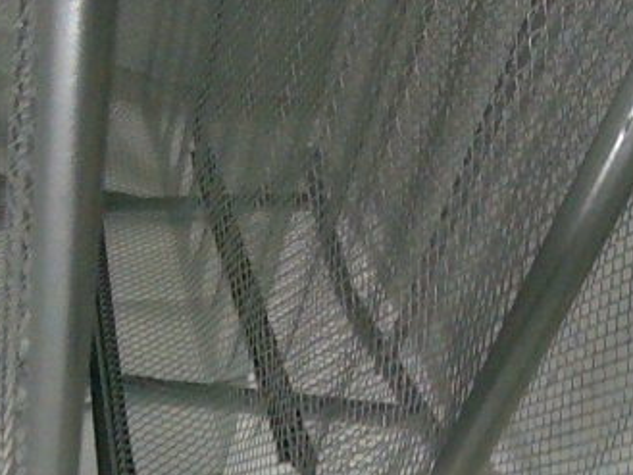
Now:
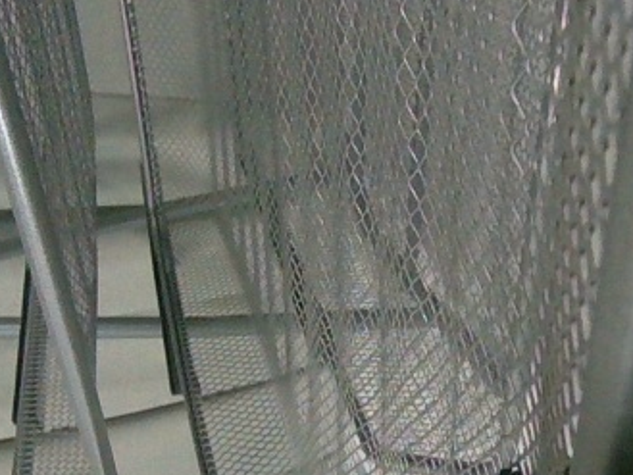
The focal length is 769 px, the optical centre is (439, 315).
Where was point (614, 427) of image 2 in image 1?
on the gripper
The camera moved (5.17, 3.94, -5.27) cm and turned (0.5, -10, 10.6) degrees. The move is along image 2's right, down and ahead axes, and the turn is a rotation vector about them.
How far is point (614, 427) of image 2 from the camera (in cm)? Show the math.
Match in image 1: it moves with the camera, so can't triangulate
Depth by eye ≈ 6.1 cm
